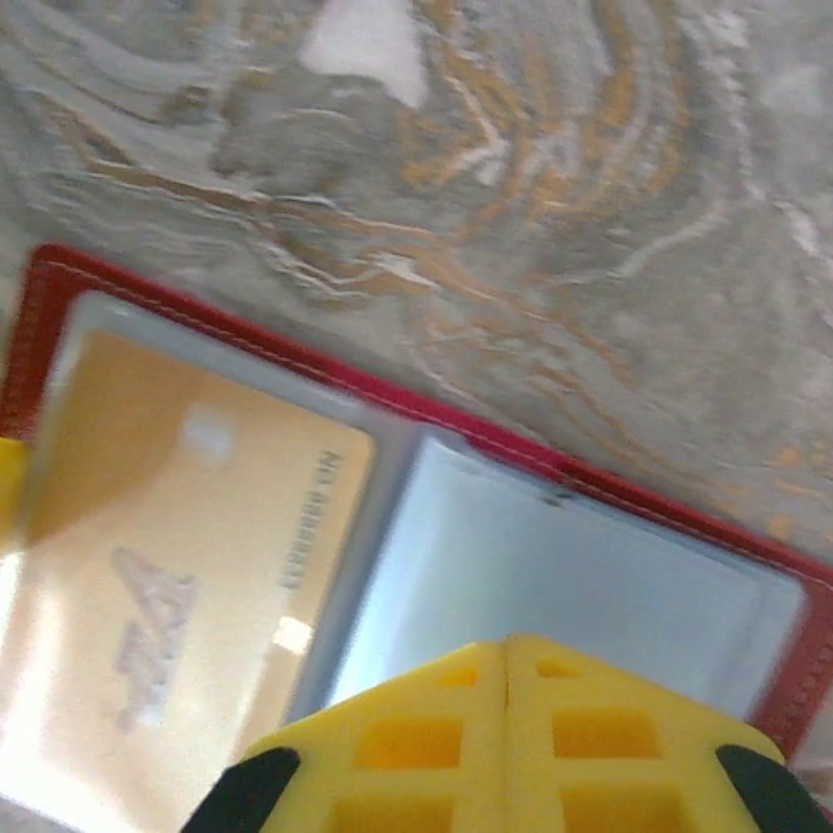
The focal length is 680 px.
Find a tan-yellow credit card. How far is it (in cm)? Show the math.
Pixel: (193, 502)
Edges: (26, 553), (306, 650)
Span in pixels = √((306 - 26)² + (650 - 553)²) = 296 px
Physical span ≈ 5.3 cm
Distance = focal length · physical span / span in pixels = 680 · 5.3 / 296 = 12.2 cm
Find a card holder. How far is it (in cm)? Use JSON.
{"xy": [262, 530], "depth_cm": 11.3}
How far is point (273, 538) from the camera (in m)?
0.113
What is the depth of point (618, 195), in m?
0.111
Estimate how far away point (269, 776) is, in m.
0.060
